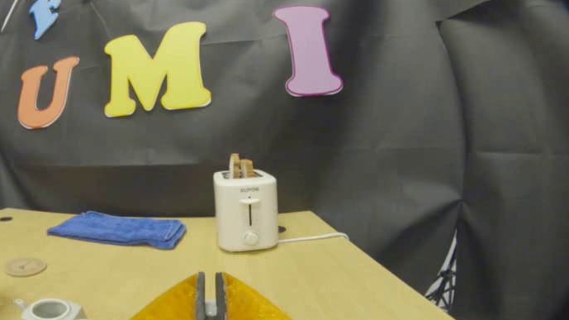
For my depth test, please say which of the folded blue cloth located at (116, 229) and the round coaster located at (26, 267) is the farther object. The folded blue cloth.
which of the white toaster located at (245, 208) and the wooden table located at (344, 302) does the camera see from farther away The white toaster.
Is the separation between the point at (288, 155) and the camera under 100 cm? (yes/no) Yes.
